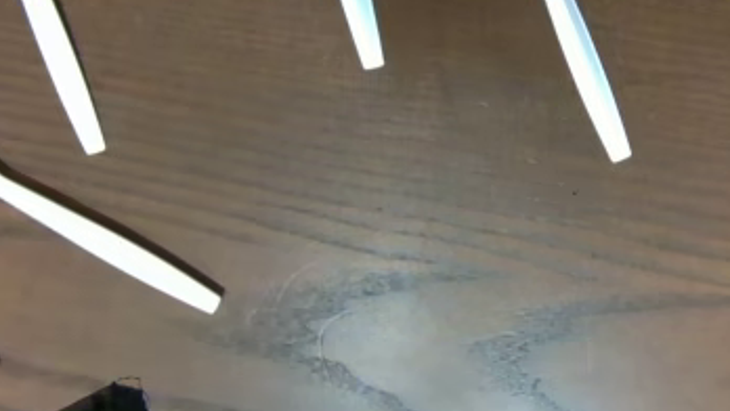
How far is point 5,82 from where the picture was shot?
0.931 ft

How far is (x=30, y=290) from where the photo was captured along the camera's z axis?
0.974 ft

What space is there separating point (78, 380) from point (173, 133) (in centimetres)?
11.1

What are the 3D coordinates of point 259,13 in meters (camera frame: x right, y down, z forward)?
(-0.039, -0.073, 0.265)

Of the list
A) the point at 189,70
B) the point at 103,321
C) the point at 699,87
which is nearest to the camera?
the point at 699,87

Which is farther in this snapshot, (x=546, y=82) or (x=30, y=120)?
(x=30, y=120)

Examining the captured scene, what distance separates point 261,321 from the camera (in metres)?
0.285

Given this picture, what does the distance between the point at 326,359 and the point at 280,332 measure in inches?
0.85

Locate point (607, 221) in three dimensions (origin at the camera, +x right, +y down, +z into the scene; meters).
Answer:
(0.095, 0.006, 0.257)

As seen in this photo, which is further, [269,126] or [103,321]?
[103,321]

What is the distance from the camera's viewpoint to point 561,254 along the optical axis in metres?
0.262

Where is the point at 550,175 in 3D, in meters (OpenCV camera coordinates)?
(0.072, -0.012, 0.258)

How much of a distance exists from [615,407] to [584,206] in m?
0.085

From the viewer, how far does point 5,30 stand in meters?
0.280

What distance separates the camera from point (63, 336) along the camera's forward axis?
0.298 m

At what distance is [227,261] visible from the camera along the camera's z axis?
0.927 feet

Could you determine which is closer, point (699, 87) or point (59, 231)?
point (699, 87)

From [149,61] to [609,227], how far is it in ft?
0.621

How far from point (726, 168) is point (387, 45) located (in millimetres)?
140

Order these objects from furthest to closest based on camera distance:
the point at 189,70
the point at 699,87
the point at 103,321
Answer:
the point at 103,321 > the point at 189,70 > the point at 699,87

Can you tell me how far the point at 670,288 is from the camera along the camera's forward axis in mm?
258

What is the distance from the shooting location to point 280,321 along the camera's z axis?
0.284 m

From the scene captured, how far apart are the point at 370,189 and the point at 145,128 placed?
9.0cm
